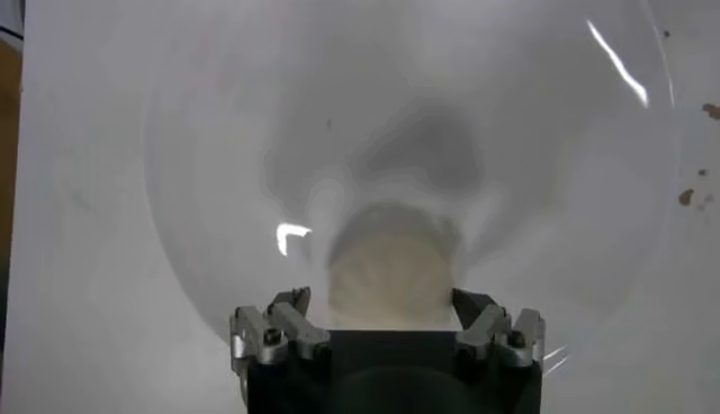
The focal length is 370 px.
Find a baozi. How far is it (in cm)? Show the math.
Pixel: (390, 272)
Opposite edges: (330, 281), (452, 281)
Apparent size = 452 - 330 = 122 px
Actual size ≈ 8.3 cm
Distance from the camera = focal length · actual size / apparent size = 370 · 8.3 / 122 = 25.2 cm
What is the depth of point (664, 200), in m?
0.235
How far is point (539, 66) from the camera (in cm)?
22.8
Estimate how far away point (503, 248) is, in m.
0.246
